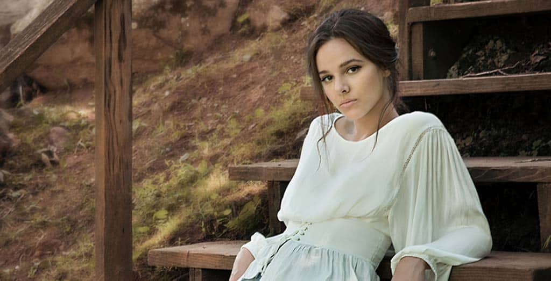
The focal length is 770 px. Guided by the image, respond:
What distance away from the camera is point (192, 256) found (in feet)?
9.19

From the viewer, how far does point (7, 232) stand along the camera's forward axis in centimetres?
427

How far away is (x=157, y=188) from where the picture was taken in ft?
13.8

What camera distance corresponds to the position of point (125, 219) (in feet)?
10.1

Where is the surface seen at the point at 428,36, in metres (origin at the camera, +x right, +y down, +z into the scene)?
(0.66, -0.45, 3.30)

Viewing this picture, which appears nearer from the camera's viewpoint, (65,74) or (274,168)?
(274,168)

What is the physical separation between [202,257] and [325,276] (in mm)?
688

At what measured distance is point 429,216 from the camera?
2182 millimetres

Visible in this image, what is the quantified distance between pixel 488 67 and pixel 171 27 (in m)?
2.77

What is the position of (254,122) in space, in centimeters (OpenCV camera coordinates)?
(-12, -10, 438)

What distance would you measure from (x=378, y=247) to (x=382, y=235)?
4 cm

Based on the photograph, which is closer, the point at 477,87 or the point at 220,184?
the point at 477,87

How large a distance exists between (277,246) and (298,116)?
5.91 feet

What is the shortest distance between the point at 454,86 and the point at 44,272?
89.7 inches

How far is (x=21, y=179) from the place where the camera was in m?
4.70

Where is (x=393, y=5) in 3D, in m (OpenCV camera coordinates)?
(0.73, -0.84, 4.78)

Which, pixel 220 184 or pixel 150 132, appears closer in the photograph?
pixel 220 184

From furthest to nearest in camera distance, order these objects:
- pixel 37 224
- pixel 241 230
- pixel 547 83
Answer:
pixel 37 224 > pixel 241 230 > pixel 547 83

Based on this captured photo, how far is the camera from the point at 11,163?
4844 mm

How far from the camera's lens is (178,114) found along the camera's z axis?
482 centimetres

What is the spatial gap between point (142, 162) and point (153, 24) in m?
1.37

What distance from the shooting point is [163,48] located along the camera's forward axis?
5480 millimetres

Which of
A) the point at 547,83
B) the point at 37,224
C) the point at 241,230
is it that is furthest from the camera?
the point at 37,224
